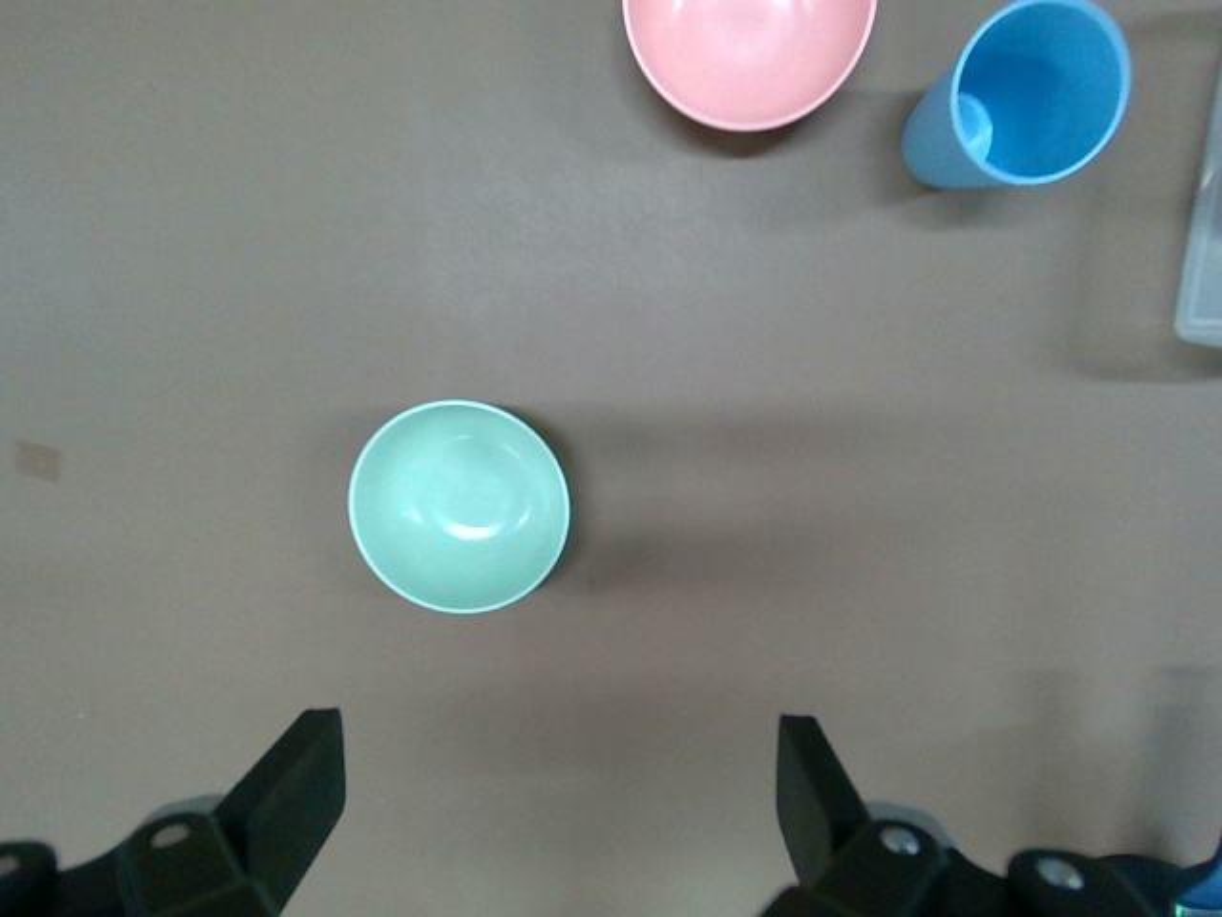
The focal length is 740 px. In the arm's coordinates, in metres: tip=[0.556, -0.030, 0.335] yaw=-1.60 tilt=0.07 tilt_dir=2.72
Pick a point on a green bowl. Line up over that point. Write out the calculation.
Green bowl: at (455, 491)
Going straight down, the gripper lands at: (607, 460)
Error right in the image ~ -0.102 m
Error up in the image ~ -0.019 m
Image right, in the arm's axes = (cos(yaw), sin(yaw)) = (cos(-1.60), sin(-1.60)) = (-0.029, -1.000)
Image up, in the arm's axes = (-sin(yaw), cos(yaw)) = (1.000, -0.029)
Move = error right * image right + error up * image up = -0.102 * (-0.029, -1.000) + (-0.019) * (1.000, -0.029) = (-0.016, 0.103) m
Target = tip + move = (0.556, -0.030) + (-0.016, 0.103) = (0.540, 0.073) m
Length of the move = sqrt((-0.016)**2 + 0.103**2) = 0.104 m
Already lined up (within 0.02 m)? 0.104 >= 0.02, so no
